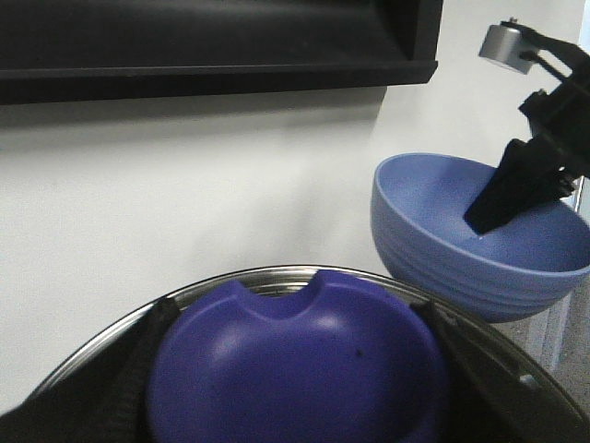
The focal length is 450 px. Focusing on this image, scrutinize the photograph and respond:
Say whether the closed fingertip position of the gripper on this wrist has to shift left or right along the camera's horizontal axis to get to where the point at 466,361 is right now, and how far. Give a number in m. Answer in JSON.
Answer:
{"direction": "right", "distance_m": 0.033}

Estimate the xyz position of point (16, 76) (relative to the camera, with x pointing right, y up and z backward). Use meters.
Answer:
(-0.183, 0.083, -0.300)

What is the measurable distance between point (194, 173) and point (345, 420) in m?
0.381

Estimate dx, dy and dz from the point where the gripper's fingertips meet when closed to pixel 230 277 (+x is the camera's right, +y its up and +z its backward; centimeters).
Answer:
(-2.2, 0.7, -4.3)

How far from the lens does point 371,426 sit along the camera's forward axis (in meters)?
0.097

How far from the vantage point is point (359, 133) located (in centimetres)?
54.2

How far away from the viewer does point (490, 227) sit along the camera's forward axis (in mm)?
347

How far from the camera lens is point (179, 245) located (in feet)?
1.532

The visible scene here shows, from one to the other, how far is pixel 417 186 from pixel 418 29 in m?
0.193

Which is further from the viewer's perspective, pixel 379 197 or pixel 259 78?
pixel 259 78

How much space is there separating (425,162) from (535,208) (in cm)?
8.4

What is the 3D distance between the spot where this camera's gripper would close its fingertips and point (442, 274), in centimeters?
16.4

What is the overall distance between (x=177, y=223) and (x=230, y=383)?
0.374m

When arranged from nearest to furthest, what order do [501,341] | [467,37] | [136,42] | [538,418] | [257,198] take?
[538,418] < [501,341] < [136,42] < [257,198] < [467,37]

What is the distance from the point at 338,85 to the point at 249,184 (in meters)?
0.139

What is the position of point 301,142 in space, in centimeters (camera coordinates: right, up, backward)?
(0.7, 6.7, -50.7)

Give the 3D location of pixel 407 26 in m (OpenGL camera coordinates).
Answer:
(0.112, 0.177, -0.459)

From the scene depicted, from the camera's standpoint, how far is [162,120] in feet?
1.391

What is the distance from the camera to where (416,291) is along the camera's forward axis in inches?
6.74

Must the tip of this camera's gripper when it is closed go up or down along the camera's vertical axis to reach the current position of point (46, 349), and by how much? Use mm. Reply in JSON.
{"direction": "down", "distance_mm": 104}

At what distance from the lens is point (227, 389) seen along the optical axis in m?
0.099

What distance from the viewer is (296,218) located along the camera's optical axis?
53.0cm

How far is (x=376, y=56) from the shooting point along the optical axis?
457 mm

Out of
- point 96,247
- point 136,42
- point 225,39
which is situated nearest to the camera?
point 136,42

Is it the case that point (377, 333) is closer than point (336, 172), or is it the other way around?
point (377, 333)

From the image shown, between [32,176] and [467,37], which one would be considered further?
[467,37]

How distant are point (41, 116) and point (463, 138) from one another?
51.1 centimetres
